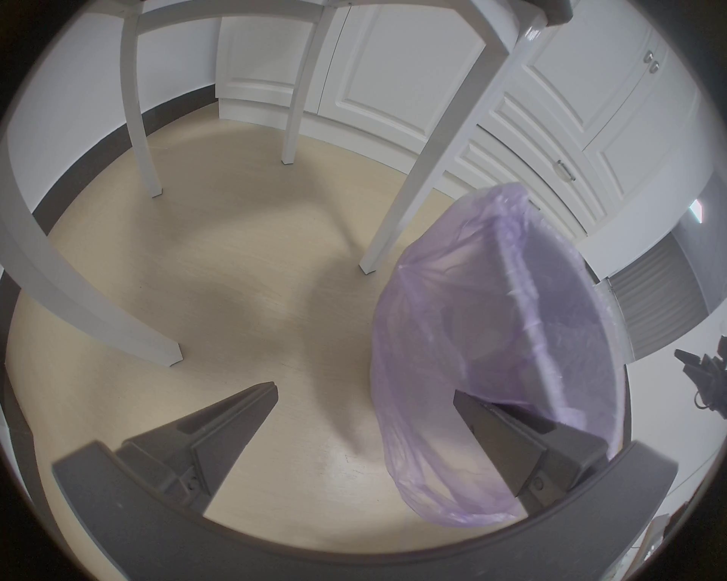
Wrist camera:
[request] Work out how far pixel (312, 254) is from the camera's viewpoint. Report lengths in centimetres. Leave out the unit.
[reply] 33.3
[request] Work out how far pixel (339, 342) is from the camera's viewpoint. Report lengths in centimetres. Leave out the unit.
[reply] 27.8
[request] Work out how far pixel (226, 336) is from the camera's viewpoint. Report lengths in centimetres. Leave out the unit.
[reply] 22.7
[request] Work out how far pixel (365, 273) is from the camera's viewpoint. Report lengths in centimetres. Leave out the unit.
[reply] 34.9
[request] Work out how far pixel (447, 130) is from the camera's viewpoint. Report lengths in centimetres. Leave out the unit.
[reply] 14.5
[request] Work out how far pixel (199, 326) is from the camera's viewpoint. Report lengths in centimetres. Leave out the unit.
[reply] 21.7
